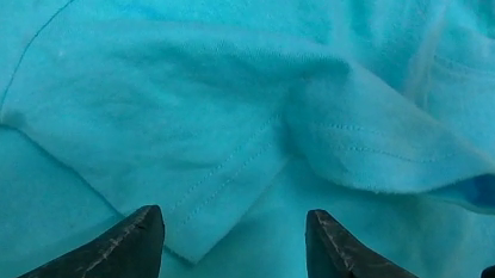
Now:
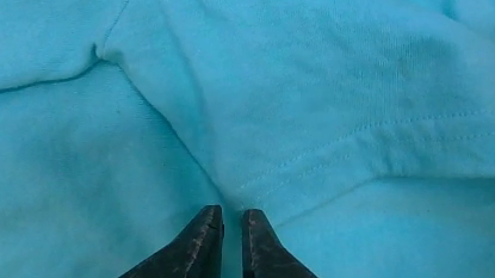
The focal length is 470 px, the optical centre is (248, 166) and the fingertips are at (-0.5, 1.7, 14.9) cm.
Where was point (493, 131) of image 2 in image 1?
[360, 147]
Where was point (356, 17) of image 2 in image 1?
[247, 67]
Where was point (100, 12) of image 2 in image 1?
out of view
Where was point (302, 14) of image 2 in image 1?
[196, 63]
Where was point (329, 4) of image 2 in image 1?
[220, 53]
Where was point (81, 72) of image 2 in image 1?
out of view
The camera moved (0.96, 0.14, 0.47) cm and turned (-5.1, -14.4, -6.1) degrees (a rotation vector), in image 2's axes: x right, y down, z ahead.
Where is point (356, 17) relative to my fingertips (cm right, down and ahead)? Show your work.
Same point in image 1: (247, 67)
Lens distortion: small
Corrected for the turn = (247, 67) rotated by (5.1, 14.4, 6.1) degrees = (383, 25)
Parallax in x = 383 − 356 = 27 px
Pixels from centre = 383 − 248 = 135 px
Depth = (focal length × move right − pixels from centre × move ahead) ÷ parallax = (470 × 0.96 − 135 × 0.47) ÷ 27 = (451.2 − 63.45) ÷ 27 = 387.75 ÷ 27 = 14.4 cm
Right of the camera = (x − centre x) × depth ÷ focal length = (356 − 248) × 14.4 ÷ 470 = 3.3 cm
Down from the camera = (y − centre y) × depth ÷ focal length = (17 − 166) × 14.4 ÷ 470 = -4.6 cm
Offset = (right, down, depth) − fingertips = (3.3, -4.6, 14.4) − (-0.5, 1.7, 14.9) = (3.8, -6.3, -0.5) cm
Between the fingers? no
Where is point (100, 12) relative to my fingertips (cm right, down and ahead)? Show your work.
Same point in image 1: out of view, so can't triangulate
Estimated depth ≈ 14.7 cm
Right of the camera = (x − centre x) × depth ÷ focal length = (100 − 248) × 14.7 ÷ 470 = -4.6 cm
Down from the camera = (y − centre y) × depth ÷ focal length = (12 − 166) × 14.7 ÷ 470 = -4.8 cm
Offset = (right, down, depth) − fingertips = (-4.6, -4.8, 14.7) − (-0.5, 1.7, 14.9) = (-4.1, -6.5, -0.2) cm
Between the fingers? no
